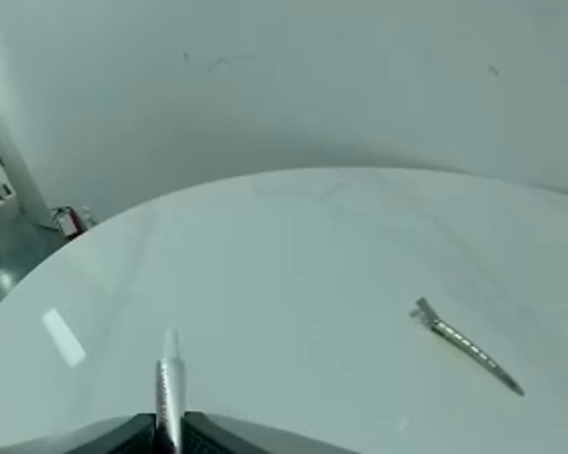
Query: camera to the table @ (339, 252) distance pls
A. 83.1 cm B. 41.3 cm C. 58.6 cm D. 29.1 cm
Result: D
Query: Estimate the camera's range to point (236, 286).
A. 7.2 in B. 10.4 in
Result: B
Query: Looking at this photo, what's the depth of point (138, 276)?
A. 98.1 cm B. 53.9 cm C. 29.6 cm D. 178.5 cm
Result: C
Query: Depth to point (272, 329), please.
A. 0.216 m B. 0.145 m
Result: A
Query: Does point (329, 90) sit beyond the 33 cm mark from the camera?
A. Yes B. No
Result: A
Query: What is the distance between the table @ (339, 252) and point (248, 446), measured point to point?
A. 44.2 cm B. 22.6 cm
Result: B
